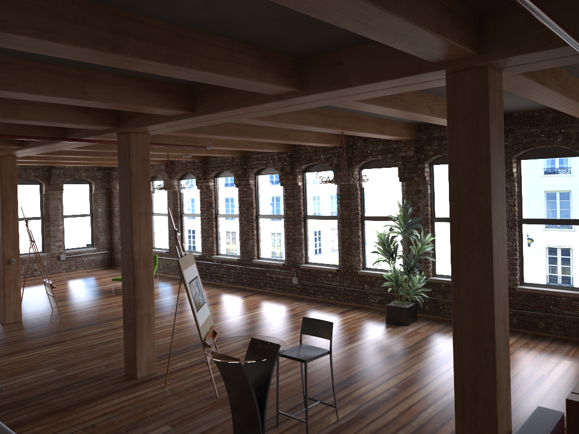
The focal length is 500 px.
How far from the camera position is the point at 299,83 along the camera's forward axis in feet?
13.5

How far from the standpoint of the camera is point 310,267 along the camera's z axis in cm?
1052

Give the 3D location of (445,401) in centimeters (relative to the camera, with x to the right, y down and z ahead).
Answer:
(167, 221, 534)

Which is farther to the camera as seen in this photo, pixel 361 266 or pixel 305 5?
pixel 361 266

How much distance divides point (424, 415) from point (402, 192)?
4.72m

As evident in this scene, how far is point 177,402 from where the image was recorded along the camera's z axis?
5525 millimetres

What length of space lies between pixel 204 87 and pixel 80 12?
230 centimetres

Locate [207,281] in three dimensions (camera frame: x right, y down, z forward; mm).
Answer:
(-2100, 2243, 12784)

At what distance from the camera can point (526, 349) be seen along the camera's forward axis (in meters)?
6.92

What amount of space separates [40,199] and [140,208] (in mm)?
9763

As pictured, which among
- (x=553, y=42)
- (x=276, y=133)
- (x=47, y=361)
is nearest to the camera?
(x=553, y=42)

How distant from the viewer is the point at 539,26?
9.73 feet

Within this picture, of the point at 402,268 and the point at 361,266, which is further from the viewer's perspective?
the point at 361,266

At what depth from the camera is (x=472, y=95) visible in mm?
3364

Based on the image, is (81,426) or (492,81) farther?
(81,426)

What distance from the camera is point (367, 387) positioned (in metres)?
5.78

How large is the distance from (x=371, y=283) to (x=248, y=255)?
337cm

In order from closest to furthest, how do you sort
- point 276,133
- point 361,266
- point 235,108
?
point 235,108
point 276,133
point 361,266

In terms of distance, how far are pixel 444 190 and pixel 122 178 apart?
17.7 feet

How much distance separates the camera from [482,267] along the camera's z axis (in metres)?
3.35

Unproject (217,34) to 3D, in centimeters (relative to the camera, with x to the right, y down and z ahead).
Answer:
(-50, -110, 344)

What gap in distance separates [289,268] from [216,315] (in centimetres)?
217

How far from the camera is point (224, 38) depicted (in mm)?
3528
